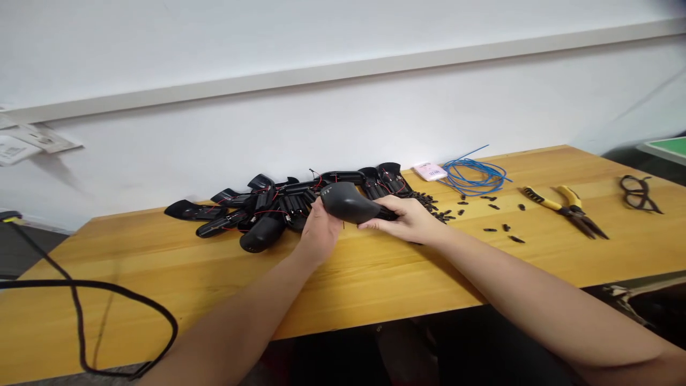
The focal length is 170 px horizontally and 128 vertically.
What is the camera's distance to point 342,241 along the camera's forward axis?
350mm

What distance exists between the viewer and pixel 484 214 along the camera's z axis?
362mm

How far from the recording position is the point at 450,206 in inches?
15.19

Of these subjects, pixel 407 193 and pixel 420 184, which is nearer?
pixel 407 193

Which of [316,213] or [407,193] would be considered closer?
[316,213]

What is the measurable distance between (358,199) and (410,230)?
0.095 meters

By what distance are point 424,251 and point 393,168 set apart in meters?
0.276

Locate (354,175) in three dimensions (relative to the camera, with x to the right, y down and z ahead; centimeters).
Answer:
(2.9, -6.1, 42.8)

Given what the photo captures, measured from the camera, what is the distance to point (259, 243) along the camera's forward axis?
32.3 cm

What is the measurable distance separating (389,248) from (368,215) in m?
0.147

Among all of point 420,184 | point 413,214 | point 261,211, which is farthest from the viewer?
point 420,184

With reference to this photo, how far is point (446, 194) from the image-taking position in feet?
1.356

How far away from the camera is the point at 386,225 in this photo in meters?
0.247

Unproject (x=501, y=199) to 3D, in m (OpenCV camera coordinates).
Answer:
(0.360, 0.017, 0.389)

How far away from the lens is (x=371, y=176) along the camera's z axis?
44.6cm

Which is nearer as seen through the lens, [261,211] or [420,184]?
[261,211]

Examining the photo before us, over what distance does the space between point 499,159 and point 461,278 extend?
0.461 meters

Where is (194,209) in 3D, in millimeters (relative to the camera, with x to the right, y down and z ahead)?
(-405, 56, 468)

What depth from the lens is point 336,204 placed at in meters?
0.228

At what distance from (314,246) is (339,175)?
0.264 meters

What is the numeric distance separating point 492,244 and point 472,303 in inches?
5.48

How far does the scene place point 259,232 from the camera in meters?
0.325

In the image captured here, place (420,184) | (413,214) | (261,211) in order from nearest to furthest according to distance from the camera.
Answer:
(413,214), (261,211), (420,184)
